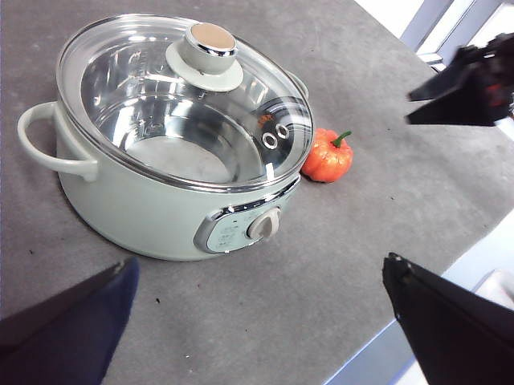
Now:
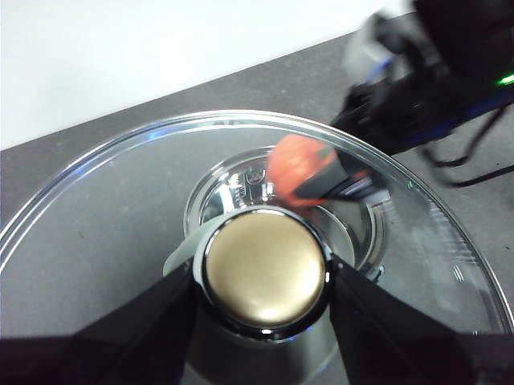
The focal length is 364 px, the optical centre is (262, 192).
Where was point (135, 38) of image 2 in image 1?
out of view
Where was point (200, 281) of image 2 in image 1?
moved
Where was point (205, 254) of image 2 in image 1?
moved
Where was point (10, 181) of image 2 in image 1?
out of view
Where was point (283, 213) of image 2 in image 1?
moved
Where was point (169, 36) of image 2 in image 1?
out of view
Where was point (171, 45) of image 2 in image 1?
out of view
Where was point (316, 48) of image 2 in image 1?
out of view
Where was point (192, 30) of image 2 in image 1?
out of view
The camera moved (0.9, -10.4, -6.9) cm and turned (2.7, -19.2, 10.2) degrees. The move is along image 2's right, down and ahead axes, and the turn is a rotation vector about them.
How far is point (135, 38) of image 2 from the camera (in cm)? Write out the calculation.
In image 1: out of view, so can't triangulate
Depth: about 72.3 cm
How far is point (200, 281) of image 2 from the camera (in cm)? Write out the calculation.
In image 1: it moved, so can't triangulate
Depth: about 10.9 cm
